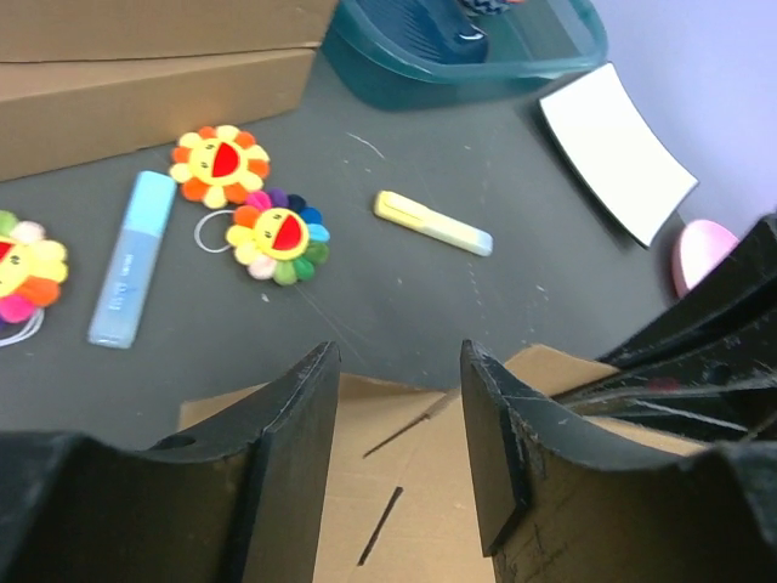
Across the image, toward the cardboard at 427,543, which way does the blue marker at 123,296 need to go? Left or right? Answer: right
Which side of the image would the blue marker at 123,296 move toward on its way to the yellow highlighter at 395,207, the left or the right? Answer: right
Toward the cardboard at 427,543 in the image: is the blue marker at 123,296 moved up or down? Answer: down
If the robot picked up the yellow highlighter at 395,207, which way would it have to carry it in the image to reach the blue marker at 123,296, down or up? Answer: down
